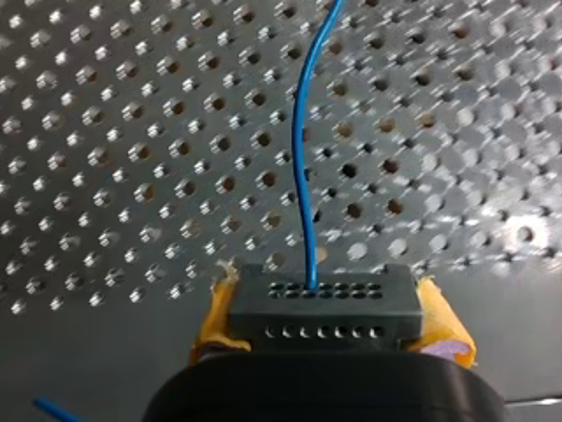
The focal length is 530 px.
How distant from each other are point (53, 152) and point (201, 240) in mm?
84

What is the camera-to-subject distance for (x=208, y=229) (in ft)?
0.85

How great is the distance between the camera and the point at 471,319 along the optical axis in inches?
9.77

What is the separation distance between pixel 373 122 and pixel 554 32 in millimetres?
94

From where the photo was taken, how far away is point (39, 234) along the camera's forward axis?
0.27 meters

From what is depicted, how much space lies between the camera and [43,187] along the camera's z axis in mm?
270

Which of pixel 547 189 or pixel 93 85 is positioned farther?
pixel 93 85

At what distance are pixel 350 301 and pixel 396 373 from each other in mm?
33

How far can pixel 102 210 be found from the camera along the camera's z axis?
0.871 feet

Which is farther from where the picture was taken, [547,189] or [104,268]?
[104,268]

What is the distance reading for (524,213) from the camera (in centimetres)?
24.6

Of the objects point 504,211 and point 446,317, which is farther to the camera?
point 504,211

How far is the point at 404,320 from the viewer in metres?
0.11

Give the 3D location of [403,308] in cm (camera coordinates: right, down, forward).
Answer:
(2.5, 2.0, 10.8)

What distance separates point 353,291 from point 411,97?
16.0 cm

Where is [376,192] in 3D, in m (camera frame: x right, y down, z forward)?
(0.046, -0.009, 0.253)

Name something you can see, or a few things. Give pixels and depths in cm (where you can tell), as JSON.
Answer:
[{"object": "black connector block", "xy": [327, 305], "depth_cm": 10.9}, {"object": "blue cable", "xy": [297, 141]}]

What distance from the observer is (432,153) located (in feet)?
0.82
